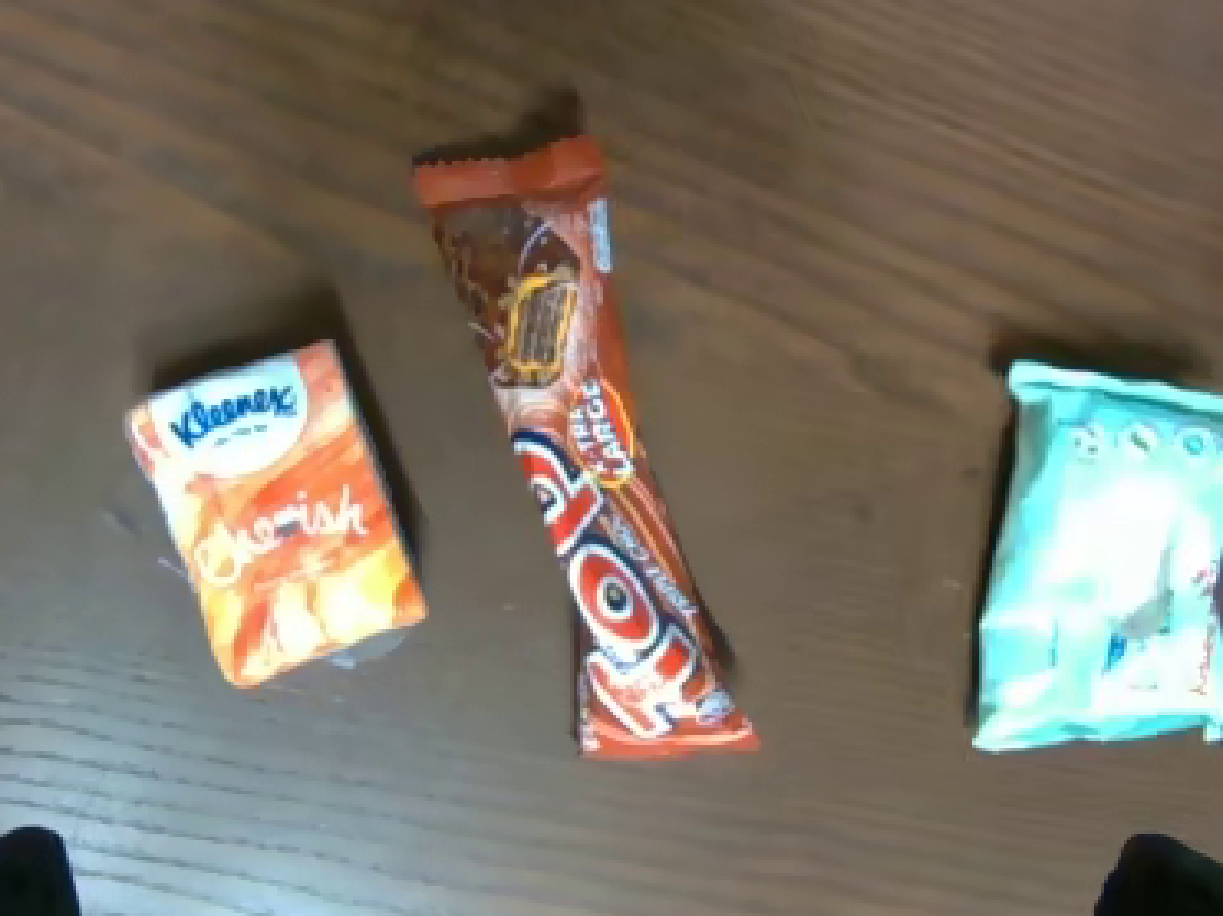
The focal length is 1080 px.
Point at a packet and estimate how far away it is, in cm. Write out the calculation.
Pixel: (1099, 624)
Edge pixels: (1100, 739), (1142, 383)
Span in pixels = √((1142 - 1100)² + (739 - 383)²) = 358 px
True span ≈ 11.5 cm
Depth = focal length · true span / span in pixels = 1080 · 11.5 / 358 = 34.7 cm
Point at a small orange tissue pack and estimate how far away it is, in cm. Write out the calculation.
Pixel: (252, 443)
Edge pixels: (225, 372), (327, 654)
Span in pixels = √((327 - 225)² + (654 - 372)²) = 300 px
True span ≈ 7.2 cm
Depth = focal length · true span / span in pixels = 1080 · 7.2 / 300 = 25.9 cm
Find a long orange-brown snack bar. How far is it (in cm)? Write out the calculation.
Pixel: (522, 202)
Edge pixels: (505, 160), (665, 755)
Span in pixels = √((665 - 505)² + (755 - 160)²) = 616 px
True span ≈ 16.6 cm
Depth = focal length · true span / span in pixels = 1080 · 16.6 / 616 = 29.1 cm
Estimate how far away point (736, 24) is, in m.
0.315
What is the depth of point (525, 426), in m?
0.278
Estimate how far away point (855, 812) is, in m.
0.344
